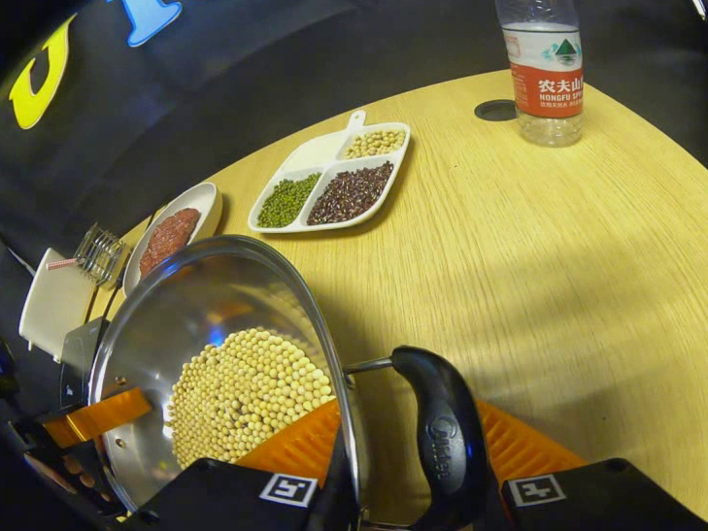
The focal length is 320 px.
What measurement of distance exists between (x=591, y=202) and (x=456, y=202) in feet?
0.341

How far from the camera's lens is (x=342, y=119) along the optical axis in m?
0.431

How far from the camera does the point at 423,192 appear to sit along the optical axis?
249mm

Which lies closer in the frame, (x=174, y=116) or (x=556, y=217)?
(x=556, y=217)

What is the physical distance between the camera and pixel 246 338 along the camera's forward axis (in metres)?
0.229

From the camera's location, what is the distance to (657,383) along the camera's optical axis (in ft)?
0.292

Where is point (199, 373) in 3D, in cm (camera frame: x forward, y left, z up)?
(23.2, 13.8, -10.2)

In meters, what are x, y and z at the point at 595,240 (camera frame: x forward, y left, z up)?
(0.154, -0.151, 0.020)

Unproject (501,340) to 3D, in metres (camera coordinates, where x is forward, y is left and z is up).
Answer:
(0.150, -0.079, -0.046)

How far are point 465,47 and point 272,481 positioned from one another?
0.550 meters

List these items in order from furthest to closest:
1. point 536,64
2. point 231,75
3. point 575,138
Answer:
point 231,75 → point 575,138 → point 536,64

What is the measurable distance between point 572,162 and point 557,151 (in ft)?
0.069

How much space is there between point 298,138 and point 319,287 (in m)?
0.336

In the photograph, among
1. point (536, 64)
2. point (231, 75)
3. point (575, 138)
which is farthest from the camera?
point (231, 75)

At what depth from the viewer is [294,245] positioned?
0.926ft

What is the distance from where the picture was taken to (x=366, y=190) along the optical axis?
0.866 ft

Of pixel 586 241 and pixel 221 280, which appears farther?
pixel 221 280

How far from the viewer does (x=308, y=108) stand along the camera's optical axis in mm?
445

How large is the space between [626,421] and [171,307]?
32.5cm

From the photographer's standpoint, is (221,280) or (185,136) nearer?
(221,280)

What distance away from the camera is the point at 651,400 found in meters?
0.087

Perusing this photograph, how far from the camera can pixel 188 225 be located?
40.4 centimetres

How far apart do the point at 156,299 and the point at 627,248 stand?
35.5cm
